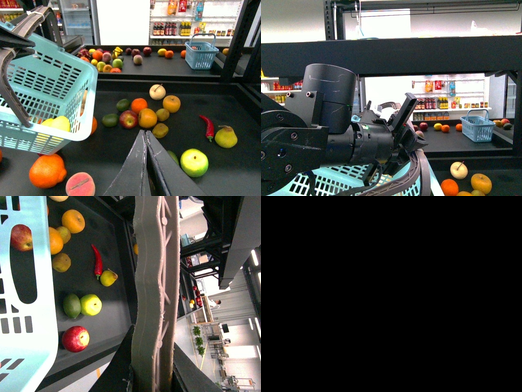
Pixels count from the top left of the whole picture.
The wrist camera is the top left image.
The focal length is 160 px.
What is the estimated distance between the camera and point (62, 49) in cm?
50.3

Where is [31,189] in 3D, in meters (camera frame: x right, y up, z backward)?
(-0.304, -0.272, -0.492)

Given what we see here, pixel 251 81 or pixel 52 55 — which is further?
pixel 251 81

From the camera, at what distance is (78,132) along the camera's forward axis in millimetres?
369

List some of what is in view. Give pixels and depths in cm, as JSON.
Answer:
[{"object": "teal basket", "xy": [49, 81], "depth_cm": 56.5}, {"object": "green apple", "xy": [194, 162], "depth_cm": 50.8}, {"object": "similar yellowish fruit", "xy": [162, 115], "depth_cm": 76.1}, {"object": "shelf", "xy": [236, 110], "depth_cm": 84.8}]

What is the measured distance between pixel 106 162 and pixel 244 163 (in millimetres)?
492

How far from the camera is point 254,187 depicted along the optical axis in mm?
498

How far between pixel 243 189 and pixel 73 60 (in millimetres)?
666

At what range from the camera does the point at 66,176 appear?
0.525 metres

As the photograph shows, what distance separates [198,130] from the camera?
0.719 meters

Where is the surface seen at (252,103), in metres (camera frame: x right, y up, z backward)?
(0.619, -0.017, -0.818)

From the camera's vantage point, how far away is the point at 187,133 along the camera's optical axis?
70.6 centimetres

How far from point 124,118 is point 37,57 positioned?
397 millimetres

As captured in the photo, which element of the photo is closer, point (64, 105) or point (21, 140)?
point (21, 140)

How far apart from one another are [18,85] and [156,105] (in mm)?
634

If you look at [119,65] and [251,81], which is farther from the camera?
[119,65]

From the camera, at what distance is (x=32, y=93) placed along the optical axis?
0.567 m

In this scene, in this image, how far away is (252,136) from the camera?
68.5cm
